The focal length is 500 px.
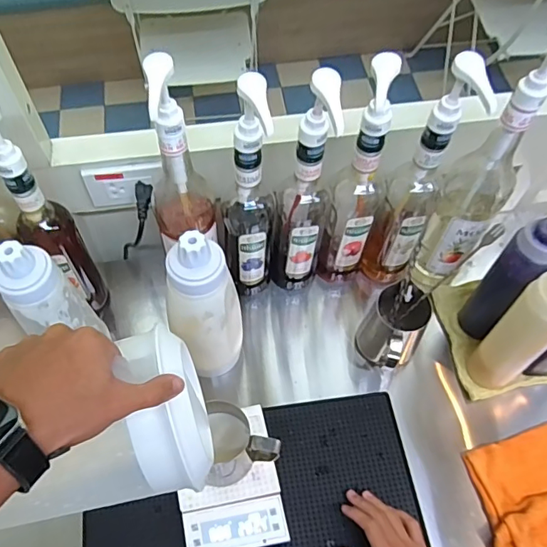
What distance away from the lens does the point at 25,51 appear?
2147 mm

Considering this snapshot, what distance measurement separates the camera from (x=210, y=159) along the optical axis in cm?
74.5

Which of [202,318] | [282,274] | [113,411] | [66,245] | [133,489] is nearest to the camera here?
[113,411]

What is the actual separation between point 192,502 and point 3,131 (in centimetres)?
50.9

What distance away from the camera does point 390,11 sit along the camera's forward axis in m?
2.296

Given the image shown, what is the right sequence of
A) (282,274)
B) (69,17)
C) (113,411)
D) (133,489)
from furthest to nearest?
(69,17) > (282,274) > (133,489) > (113,411)

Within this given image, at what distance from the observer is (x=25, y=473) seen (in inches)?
10.87

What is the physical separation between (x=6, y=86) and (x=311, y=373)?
0.796 metres

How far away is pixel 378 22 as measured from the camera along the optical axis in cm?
233.0

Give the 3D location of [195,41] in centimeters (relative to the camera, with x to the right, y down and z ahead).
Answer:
(-27.6, -77.4, 180.9)

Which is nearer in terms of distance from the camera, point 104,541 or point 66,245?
point 104,541

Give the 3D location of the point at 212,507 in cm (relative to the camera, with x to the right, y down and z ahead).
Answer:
(-7.9, 30.6, 61.0)

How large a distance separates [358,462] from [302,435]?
3.36 inches

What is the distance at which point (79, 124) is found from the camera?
2310 mm

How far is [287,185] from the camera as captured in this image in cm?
72.4

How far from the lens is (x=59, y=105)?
2.276 meters

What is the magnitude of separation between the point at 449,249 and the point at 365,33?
6.145 feet

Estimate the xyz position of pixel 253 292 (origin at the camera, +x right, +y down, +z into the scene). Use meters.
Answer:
(-0.037, 0.037, 0.854)

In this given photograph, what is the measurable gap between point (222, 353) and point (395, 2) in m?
2.077

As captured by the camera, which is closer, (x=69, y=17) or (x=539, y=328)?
(x=539, y=328)

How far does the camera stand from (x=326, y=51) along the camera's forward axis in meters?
2.392

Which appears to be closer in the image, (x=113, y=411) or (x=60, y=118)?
(x=113, y=411)

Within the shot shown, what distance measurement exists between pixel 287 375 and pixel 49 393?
0.842 m
